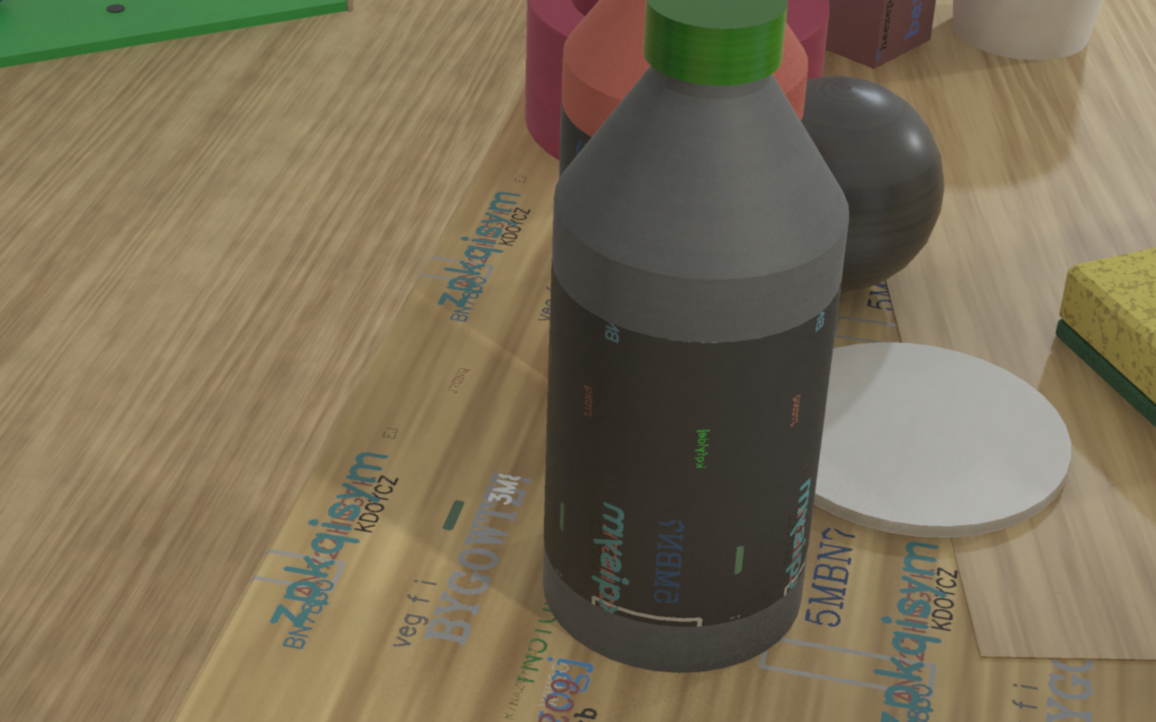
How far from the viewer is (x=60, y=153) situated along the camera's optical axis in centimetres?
225.1

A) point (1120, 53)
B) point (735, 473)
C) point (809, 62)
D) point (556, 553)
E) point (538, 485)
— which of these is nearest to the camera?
point (735, 473)

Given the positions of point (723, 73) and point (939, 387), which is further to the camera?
point (939, 387)

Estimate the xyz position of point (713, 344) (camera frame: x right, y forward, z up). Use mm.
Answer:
(29, 439, 4)

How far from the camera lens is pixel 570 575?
493 mm

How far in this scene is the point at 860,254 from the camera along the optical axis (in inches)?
23.75

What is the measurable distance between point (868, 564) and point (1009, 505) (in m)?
0.045

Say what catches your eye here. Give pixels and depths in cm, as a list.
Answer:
- bottle (690,351): 44.0 cm

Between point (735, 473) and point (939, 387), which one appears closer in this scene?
point (735, 473)

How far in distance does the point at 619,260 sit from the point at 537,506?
0.420ft

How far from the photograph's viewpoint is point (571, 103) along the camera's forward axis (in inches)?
21.36

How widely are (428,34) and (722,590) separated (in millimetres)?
2116

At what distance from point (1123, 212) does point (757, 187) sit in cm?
29.4

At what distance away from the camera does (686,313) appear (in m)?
0.435

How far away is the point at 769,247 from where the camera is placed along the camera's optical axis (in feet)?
1.418

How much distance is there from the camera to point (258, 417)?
185.5 cm

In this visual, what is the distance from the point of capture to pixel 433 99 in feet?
7.834

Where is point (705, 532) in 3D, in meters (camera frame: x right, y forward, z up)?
(0.030, 0.469, -0.040)
